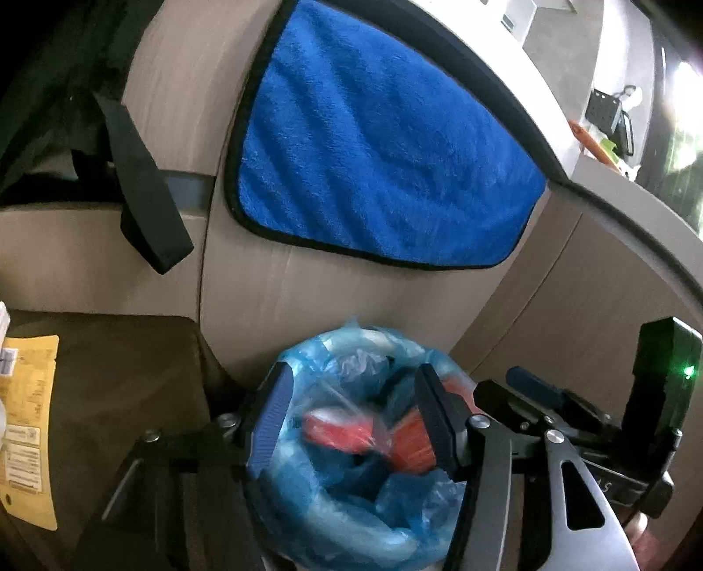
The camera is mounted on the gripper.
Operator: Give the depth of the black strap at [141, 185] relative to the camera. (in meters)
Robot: Approximately 0.10 meters.
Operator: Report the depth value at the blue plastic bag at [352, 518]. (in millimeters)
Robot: 120 millimeters from the camera.
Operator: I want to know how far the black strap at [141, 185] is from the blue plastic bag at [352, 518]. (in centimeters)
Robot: My estimate is 22 centimeters.
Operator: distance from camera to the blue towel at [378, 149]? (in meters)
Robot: Around 0.16 meters.
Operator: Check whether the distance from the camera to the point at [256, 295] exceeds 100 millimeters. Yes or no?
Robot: Yes.
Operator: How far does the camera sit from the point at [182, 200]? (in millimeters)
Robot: 142 millimeters.
